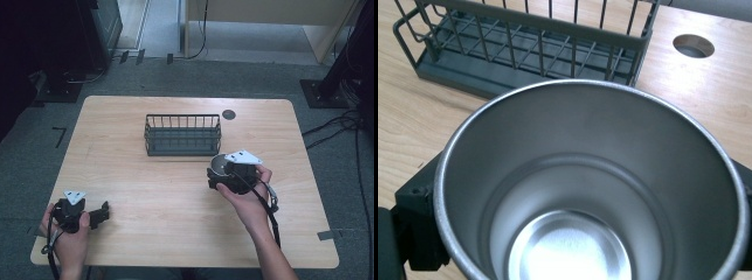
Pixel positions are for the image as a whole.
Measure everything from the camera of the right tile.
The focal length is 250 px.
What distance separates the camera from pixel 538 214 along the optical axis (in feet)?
0.376

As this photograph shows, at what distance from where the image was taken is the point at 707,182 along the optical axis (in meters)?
0.077

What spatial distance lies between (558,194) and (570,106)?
4.2 centimetres

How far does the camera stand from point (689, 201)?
0.270 ft

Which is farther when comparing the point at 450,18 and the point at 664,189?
the point at 450,18

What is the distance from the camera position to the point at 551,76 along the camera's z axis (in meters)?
0.251

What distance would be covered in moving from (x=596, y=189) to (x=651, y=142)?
33mm

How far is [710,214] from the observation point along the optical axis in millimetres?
74

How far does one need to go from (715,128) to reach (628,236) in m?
0.194

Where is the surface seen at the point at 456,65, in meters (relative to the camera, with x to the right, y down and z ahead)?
(-0.116, -0.080, 0.267)

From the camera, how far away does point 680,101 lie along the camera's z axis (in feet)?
0.881

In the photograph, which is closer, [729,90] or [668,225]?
[668,225]

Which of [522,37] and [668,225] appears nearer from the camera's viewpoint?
[668,225]

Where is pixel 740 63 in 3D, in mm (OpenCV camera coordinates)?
(207, -90, 307)

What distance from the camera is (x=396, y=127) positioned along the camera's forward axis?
0.241 m

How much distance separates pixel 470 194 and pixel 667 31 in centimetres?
35.0

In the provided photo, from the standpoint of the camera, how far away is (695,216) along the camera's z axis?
7.9cm
